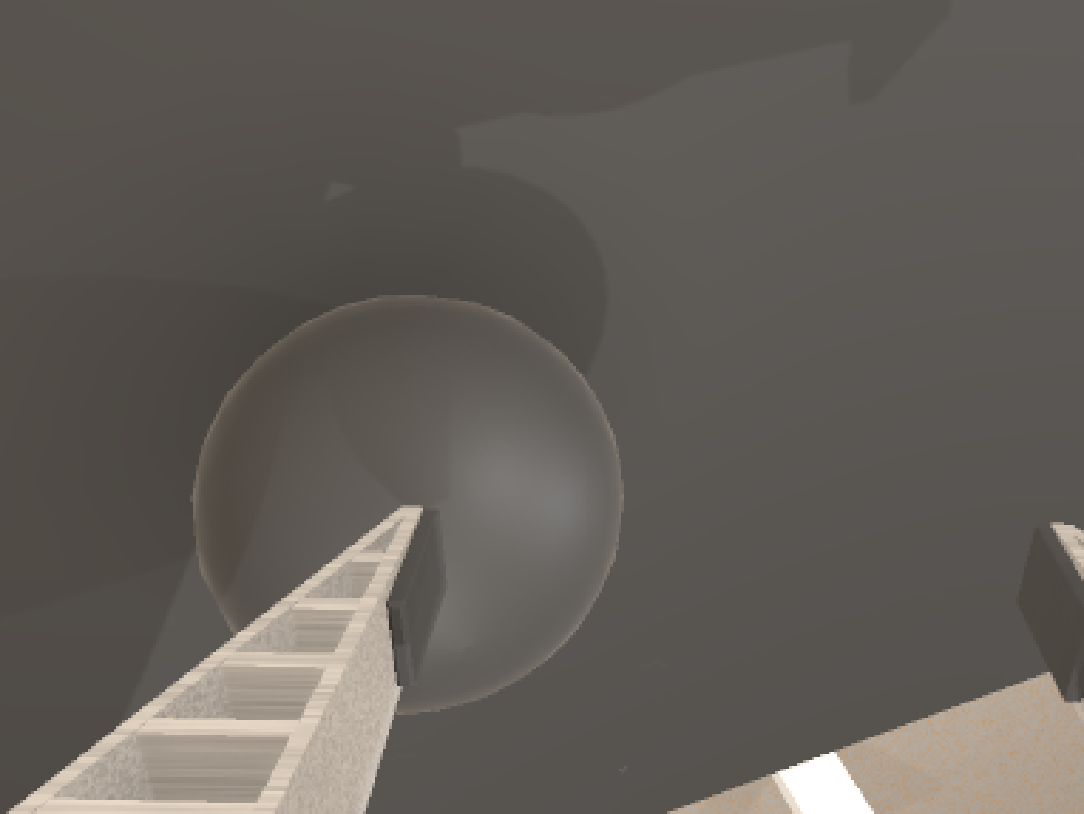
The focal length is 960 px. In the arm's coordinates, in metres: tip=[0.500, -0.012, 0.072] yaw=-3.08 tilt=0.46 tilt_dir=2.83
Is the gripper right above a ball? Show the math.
Ball: pixel (429, 443)
Going straight down, the gripper lands at: (524, 242)
Error right in the picture ≈ -0.030 m
Error up in the picture ≈ 0.003 m
Picture right, in the arm's axes = (cos(yaw), sin(yaw)) = (cos(-3.08), sin(-3.08)) = (-0.998, -0.062)
Picture up, in the arm's axes = (-sin(yaw), cos(yaw)) = (0.062, -0.998)
Move = error right × picture right + error up × picture up = -0.030 × (-0.998, -0.062) + 0.003 × (0.062, -0.998) = (0.030, -0.001) m
New position = tip + move = (0.500, -0.012) + (0.030, -0.001) = (0.530, -0.013) m
Length of the move = √(0.030² + (-0.001)²) = 0.030 m
Lined up (within 0.02 m)? 0.030 ≥ 0.02, so no
